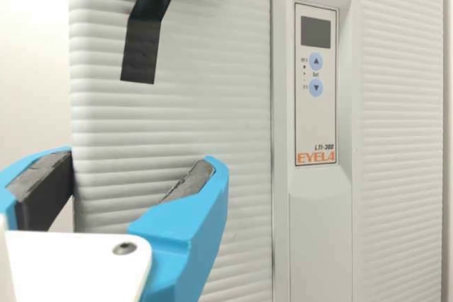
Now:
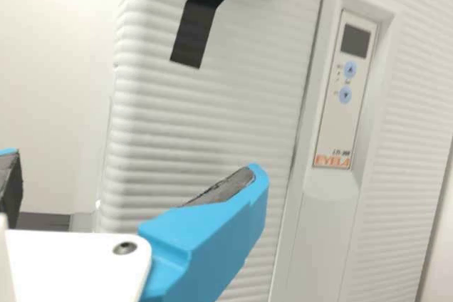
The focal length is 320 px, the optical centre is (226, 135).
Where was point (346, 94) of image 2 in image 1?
[317, 86]
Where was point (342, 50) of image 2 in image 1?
[302, 43]
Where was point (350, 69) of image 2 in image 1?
[316, 60]
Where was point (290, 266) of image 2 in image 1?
[290, 275]
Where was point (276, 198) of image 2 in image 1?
[262, 204]
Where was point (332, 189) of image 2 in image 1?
[321, 186]
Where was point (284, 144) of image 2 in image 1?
[260, 147]
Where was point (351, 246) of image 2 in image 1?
[354, 244]
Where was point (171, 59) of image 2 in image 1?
[122, 79]
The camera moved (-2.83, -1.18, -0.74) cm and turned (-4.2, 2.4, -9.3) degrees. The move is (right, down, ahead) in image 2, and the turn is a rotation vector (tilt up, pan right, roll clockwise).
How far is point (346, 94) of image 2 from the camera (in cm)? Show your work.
In image 1: (317, 86)
Lens distortion: small
Without the rotation = (317, 86) rotated by (4.2, -2.4, 9.3) degrees = (312, 77)
Parallax in x = 312 - 346 = -34 px
Pixels from centre = 312 - 226 = 86 px
Depth = (focal length * move right - pixels from centre * move ahead) / parallax = (320 * (-2.83) - 86 * (-0.74)) / (-34) = (-905.6 - (-63.64)) / (-34) = -841.96 / (-34) = 24.8 cm
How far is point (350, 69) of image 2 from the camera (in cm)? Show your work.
In image 1: (316, 60)
Lens distortion: small
Without the rotation = (316, 60) rotated by (4.2, -2.4, 9.3) degrees = (316, 51)
Parallax in x = 316 - 350 = -34 px
Pixels from centre = 316 - 226 = 90 px
Depth = (focal length * move right - pixels from centre * move ahead) / parallax = (320 * (-2.83) - 90 * (-0.74)) / (-34) = (-905.6 - (-66.6)) / (-34) = -839 / (-34) = 24.7 cm
